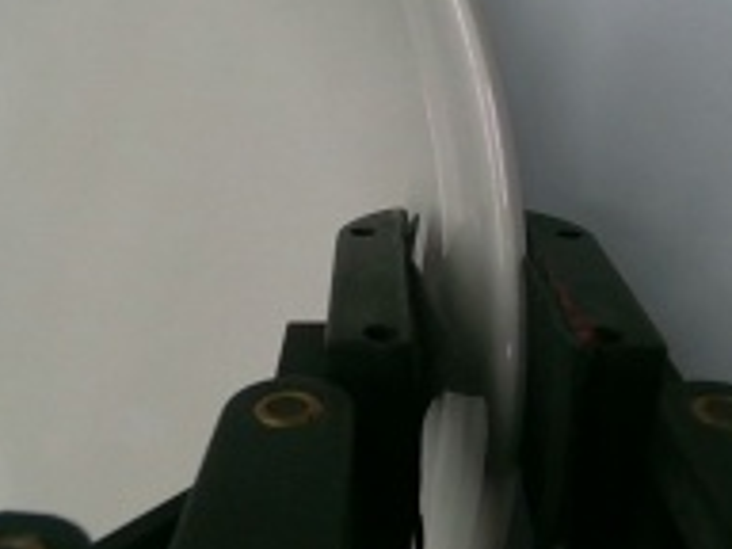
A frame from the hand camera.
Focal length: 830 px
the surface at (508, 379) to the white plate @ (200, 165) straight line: 9.6 centimeters
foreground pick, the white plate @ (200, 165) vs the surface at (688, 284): the surface at (688, 284)
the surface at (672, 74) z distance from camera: 10.5 centimeters
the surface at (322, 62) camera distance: 13.3 centimeters
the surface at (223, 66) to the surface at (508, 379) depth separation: 7.2 centimeters
